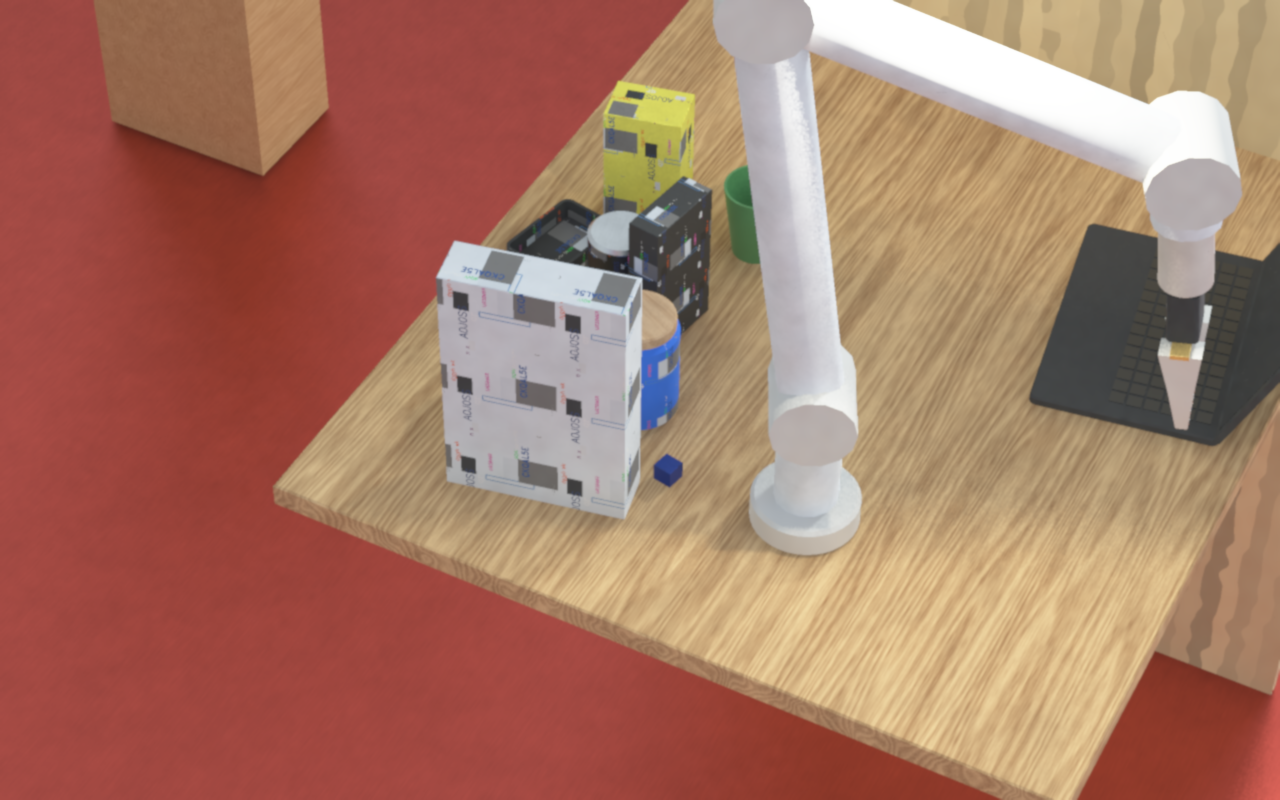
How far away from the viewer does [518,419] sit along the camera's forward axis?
2.942 metres

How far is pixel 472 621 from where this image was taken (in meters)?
4.101

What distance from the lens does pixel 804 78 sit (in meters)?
2.581

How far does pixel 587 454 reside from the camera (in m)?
2.949

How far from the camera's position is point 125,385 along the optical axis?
4.437 meters

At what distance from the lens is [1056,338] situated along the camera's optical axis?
3187mm

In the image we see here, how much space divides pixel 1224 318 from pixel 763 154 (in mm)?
804

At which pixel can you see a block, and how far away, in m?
(668,470), 3.023 m

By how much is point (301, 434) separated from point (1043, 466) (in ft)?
5.270

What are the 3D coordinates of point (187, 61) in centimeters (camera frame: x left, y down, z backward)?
(73.6, -55.1, -469.7)

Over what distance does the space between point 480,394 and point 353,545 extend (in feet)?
4.312

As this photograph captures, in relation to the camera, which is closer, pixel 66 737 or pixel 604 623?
pixel 604 623

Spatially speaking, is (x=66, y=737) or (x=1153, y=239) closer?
(x=1153, y=239)

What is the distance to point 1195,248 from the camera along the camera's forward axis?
2.700 m

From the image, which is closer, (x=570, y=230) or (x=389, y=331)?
(x=570, y=230)

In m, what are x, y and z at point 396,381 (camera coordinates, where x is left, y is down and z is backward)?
(0.265, -0.020, -3.146)

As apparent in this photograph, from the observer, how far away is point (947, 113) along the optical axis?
3486 mm

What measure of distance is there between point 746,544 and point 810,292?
34.7cm
